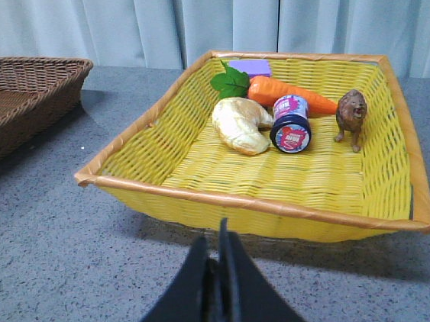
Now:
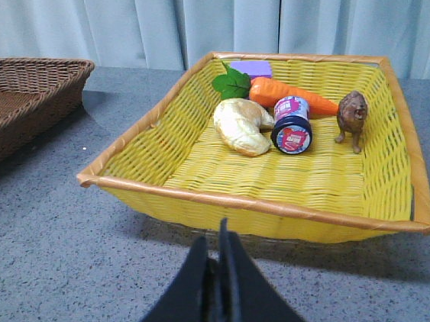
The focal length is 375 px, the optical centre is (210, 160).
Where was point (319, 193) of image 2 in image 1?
[318, 192]
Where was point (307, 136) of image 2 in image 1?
[306, 135]
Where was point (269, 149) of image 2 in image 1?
[268, 148]
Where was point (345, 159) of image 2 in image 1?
[344, 158]
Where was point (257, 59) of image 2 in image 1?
[256, 58]
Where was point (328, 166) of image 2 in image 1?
[327, 165]
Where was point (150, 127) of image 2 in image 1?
[149, 126]
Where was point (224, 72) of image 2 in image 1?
[223, 71]
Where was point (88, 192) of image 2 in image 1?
[87, 192]
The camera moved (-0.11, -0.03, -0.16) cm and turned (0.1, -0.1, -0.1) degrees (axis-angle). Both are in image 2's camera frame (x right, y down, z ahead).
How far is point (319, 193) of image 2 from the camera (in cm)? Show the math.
Same point in image 1: (318, 192)
Lens distortion: small
Corrected for the turn = (318, 192) rotated by (-0.1, 0.1, 0.1) degrees = (319, 193)
Parallax in x = 319 - 319 = 0 px, too small to triangulate
Depth by eye ≈ 40.2 cm
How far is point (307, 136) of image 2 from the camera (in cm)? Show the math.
Same point in image 1: (306, 135)
Lens distortion: small
Corrected for the turn = (306, 135) rotated by (-0.1, 0.1, 0.1) degrees = (307, 136)
Parallax in x = 307 - 307 = 0 px, too small to triangulate
Depth by eye ≈ 45.3 cm
